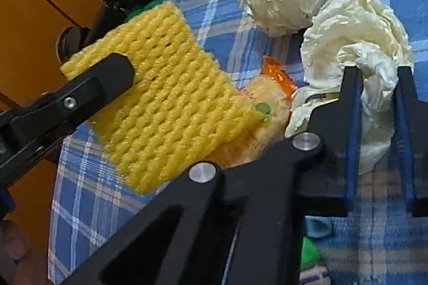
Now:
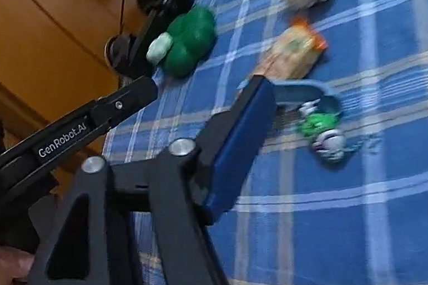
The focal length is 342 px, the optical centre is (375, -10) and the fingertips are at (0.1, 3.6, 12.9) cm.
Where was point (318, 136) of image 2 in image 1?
[294, 276]
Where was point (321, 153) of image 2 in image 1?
out of view
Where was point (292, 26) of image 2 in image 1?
[263, 75]
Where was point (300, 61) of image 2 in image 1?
[268, 141]
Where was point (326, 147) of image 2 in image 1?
out of view
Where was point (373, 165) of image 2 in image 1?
out of view
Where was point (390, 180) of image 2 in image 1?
out of view
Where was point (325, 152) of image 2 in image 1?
out of view
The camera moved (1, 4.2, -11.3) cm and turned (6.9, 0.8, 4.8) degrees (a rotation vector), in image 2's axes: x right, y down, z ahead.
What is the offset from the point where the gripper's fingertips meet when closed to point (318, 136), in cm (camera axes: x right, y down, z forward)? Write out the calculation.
In image 1: (294, 276)
Lens distortion: too large to triangulate
Estimated depth ≈ 19.9 cm
Right of the camera ≈ -3.5 cm
Down from the camera ≈ 9.2 cm
Offset = (right, down, depth) - fingertips = (-3.5, 9.2, 19.9) - (0.1, 3.6, 12.9) = (-3.6, 5.6, 7.0) cm
Between the fingers? no
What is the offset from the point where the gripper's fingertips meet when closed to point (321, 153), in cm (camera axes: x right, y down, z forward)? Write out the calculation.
In image 1: out of view, so can't triangulate
Estimated depth ≈ 19.4 cm
Right of the camera ≈ -3.4 cm
Down from the camera ≈ 10.1 cm
Offset = (right, down, depth) - fingertips = (-3.4, 10.1, 19.4) - (0.1, 3.6, 12.9) = (-3.5, 6.5, 6.5) cm
Between the fingers? no
